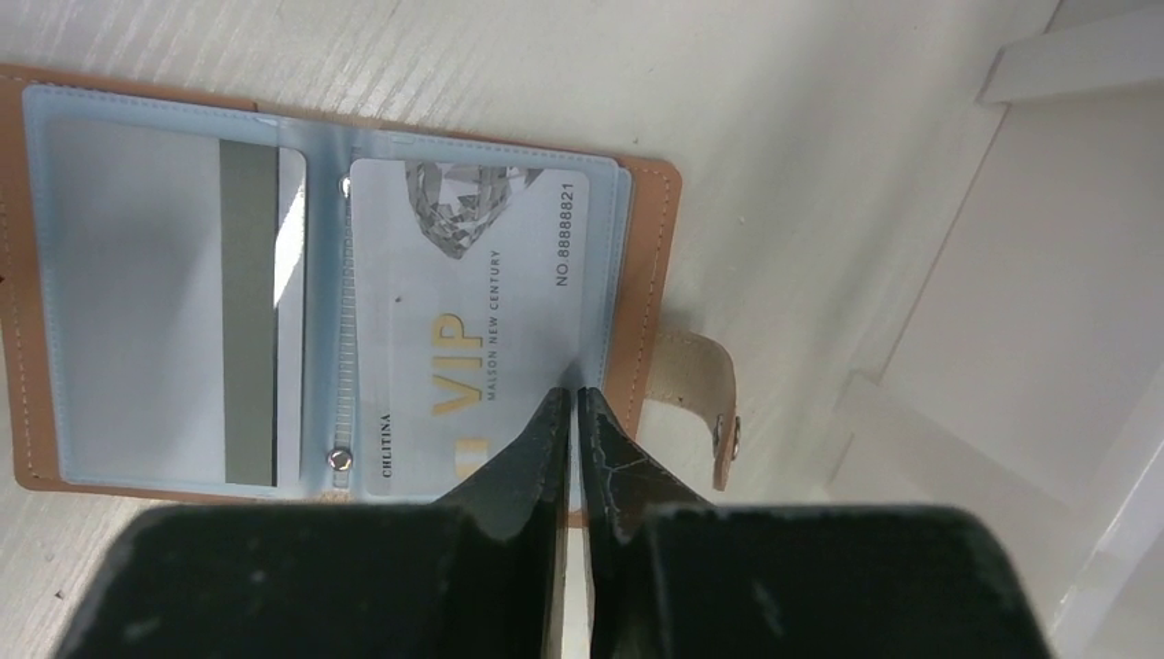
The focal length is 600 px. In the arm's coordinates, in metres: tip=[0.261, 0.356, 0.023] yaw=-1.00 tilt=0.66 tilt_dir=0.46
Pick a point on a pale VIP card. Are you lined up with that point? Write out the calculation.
Pale VIP card: pixel (466, 304)
Spot straight below the gripper: (572, 395)
Error right in the picture ≈ -0.026 m
Error up in the picture ≈ 0.024 m
Picture right, in the arm's axes = (cos(yaw), sin(yaw)) = (cos(-1.00), sin(-1.00)) = (0.540, -0.841)
Picture up, in the arm's axes = (-sin(yaw), cos(yaw)) = (0.841, 0.540)
Move = error right × picture right + error up × picture up = -0.026 × (0.540, -0.841) + 0.024 × (0.841, 0.540) = (0.006, 0.035) m
New position = tip + move = (0.261, 0.356) + (0.006, 0.035) = (0.267, 0.391) m
Distance to move = √(0.006² + 0.035²) = 0.036 m
Lined up (within 0.02 m)? 0.036 ≥ 0.02, so no
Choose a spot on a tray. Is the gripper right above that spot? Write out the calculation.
Tray: pixel (1031, 275)
Spot straight below the gripper: (572, 395)
Error right in the picture ≈ 0.098 m
Error up in the picture ≈ 0.034 m
Picture right, in the arm's axes = (cos(yaw), sin(yaw)) = (cos(-1.00), sin(-1.00)) = (0.540, -0.841)
Picture up, in the arm's axes = (-sin(yaw), cos(yaw)) = (0.841, 0.540)
Move = error right × picture right + error up × picture up = 0.098 × (0.540, -0.841) + 0.034 × (0.841, 0.540) = (0.082, -0.064) m
New position = tip + move = (0.261, 0.356) + (0.082, -0.064) = (0.343, 0.292) m
Distance to move = √(0.082² + (-0.064)²) = 0.104 m
Lined up (within 0.02 m)? 0.104 ≥ 0.02, so no
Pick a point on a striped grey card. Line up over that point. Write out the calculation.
Striped grey card: pixel (164, 275)
Spot straight below the gripper: (572, 395)
Error right in the picture ≈ -0.096 m
Error up in the picture ≈ 0.032 m
Picture right, in the arm's axes = (cos(yaw), sin(yaw)) = (cos(-1.00), sin(-1.00)) = (0.540, -0.841)
Picture up, in the arm's axes = (-sin(yaw), cos(yaw)) = (0.841, 0.540)
Move = error right × picture right + error up × picture up = -0.096 × (0.540, -0.841) + 0.032 × (0.841, 0.540) = (-0.025, 0.098) m
New position = tip + move = (0.261, 0.356) + (-0.025, 0.098) = (0.236, 0.454) m
Distance to move = √((-0.025)² + 0.098²) = 0.101 m
Lined up before the move (within 0.02 m)? 0.101 ≥ 0.02, so no
